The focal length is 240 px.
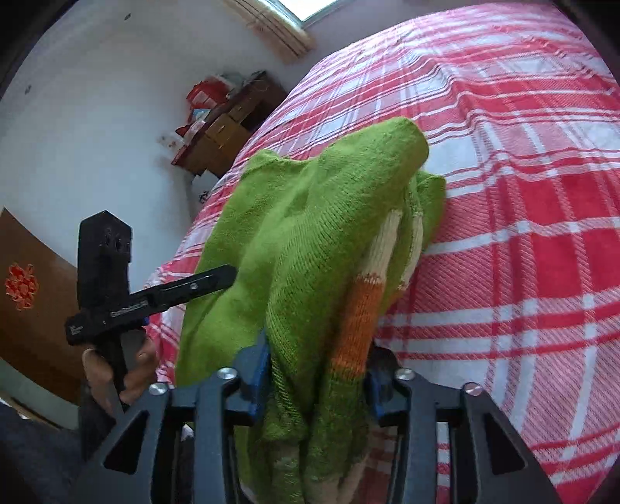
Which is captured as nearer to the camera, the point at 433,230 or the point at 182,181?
the point at 433,230

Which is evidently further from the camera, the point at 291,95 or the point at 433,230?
the point at 291,95

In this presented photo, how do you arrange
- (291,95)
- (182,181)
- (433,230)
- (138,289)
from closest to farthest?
(433,230) < (291,95) < (138,289) < (182,181)

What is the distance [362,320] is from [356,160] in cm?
7.5

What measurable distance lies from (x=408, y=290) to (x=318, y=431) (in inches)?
3.26

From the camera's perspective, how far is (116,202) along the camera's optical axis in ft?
4.46

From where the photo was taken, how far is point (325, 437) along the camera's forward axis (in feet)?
0.29

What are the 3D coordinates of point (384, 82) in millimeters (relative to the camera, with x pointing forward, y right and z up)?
(283, 116, 294)

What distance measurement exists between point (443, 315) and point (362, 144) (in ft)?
0.31

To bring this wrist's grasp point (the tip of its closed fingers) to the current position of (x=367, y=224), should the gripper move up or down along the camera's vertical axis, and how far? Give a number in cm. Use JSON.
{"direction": "up", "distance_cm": 5.3}

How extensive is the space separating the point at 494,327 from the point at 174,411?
0.429ft

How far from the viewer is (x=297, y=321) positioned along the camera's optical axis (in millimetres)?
96

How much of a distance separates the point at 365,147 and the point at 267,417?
0.454 ft

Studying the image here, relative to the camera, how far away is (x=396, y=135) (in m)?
0.10

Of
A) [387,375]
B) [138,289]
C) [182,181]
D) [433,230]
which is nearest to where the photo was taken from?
[387,375]

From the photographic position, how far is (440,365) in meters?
0.09

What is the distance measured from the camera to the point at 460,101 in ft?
0.49

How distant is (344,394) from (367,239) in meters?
0.06

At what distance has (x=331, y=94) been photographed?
1.322ft

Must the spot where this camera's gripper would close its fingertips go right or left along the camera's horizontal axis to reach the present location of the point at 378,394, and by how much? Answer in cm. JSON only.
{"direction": "right", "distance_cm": 2.3}

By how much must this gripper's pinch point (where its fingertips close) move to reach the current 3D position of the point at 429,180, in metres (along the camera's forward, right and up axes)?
(0.004, 0.075, 0.092)

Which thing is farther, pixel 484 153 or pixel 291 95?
pixel 291 95

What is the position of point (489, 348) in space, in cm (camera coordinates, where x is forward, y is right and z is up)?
(7.4, 7.4, -3.4)

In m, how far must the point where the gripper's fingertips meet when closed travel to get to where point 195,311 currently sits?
0.12

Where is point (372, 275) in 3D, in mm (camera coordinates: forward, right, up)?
(93, 25, -3)

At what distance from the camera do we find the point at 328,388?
0.298ft

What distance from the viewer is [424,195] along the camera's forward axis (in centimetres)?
13.3
